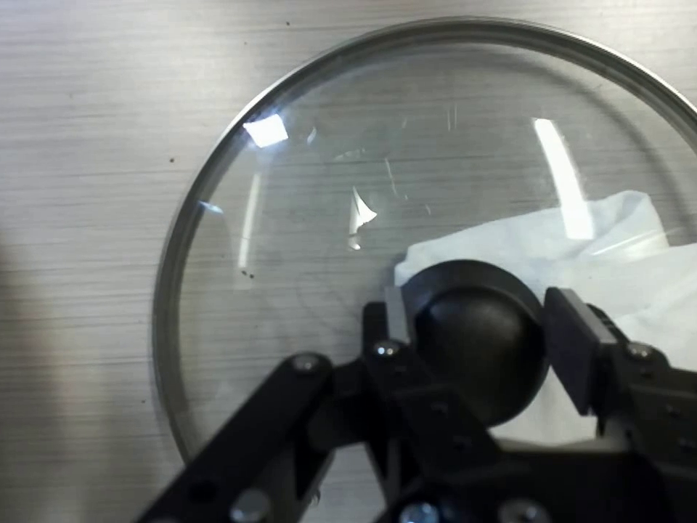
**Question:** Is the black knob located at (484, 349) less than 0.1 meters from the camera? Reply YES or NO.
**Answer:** NO

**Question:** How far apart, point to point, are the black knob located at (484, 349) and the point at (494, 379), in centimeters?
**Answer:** 1.0

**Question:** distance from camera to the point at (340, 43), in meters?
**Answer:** 0.222

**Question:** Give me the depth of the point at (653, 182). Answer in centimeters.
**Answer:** 22.2

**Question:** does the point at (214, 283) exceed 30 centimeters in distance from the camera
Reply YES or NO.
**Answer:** NO

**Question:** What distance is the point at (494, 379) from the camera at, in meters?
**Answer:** 0.168

